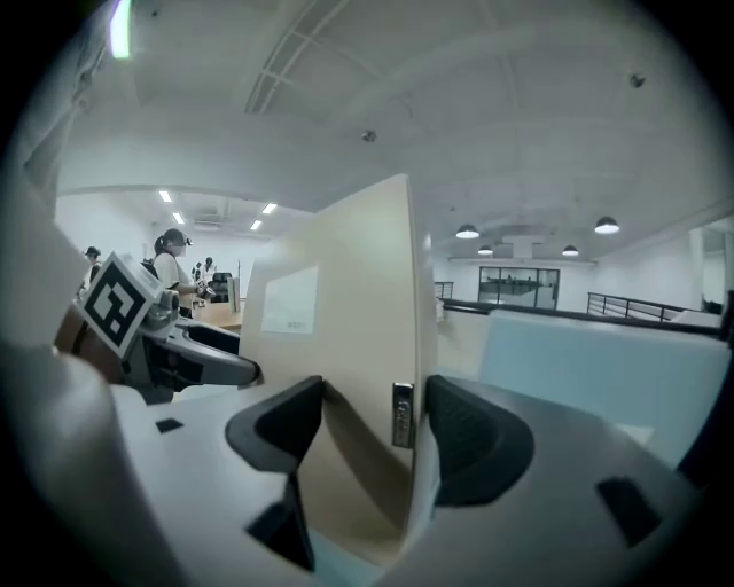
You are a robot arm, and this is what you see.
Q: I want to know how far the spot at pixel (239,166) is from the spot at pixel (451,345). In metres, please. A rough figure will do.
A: 2.9 meters
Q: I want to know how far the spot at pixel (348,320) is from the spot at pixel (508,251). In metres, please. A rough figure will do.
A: 7.1 meters
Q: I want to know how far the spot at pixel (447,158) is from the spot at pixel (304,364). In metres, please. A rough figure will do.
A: 3.9 meters
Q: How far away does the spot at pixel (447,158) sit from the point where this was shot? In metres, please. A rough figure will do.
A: 2.7 meters
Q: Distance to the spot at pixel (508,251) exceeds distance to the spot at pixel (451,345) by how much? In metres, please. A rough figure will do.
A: 4.5 meters
